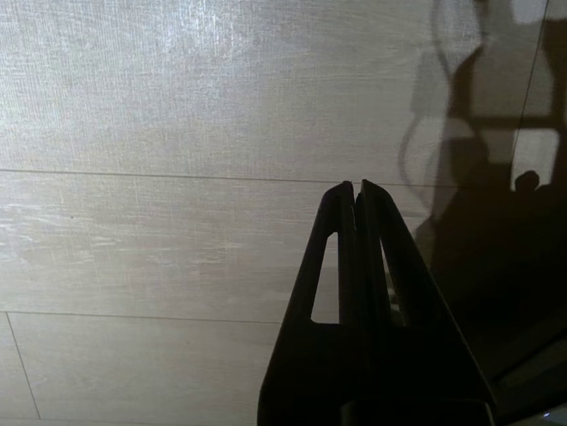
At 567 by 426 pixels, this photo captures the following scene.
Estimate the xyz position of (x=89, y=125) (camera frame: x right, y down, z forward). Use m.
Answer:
(-0.204, -0.093, 0.477)

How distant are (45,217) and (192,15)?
29.4 cm

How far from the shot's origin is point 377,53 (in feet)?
1.375

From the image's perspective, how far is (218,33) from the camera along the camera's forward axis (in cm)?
42.6

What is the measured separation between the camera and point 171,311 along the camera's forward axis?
571mm

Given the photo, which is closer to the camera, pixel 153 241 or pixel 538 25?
pixel 538 25

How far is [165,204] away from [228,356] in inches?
9.08

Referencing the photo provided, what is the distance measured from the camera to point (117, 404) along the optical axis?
2.163ft

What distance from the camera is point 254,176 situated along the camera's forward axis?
1.586ft

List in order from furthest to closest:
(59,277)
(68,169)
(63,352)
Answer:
1. (63,352)
2. (59,277)
3. (68,169)

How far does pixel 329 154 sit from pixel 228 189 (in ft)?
0.392

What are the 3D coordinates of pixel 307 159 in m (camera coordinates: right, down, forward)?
(0.026, -0.058, 0.470)

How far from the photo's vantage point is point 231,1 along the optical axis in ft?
1.356

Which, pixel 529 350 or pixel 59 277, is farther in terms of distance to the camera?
pixel 59 277

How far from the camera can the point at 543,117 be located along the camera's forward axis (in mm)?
427

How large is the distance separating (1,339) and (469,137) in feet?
2.169

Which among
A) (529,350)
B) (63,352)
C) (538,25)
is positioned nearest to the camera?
(529,350)

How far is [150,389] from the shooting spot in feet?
2.094

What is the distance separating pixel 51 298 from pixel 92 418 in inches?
8.81

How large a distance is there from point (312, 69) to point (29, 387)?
0.609m

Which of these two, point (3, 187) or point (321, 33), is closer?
point (321, 33)

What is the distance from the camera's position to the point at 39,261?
560 millimetres

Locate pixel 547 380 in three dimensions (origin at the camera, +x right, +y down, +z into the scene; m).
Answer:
(0.190, 0.121, 0.298)
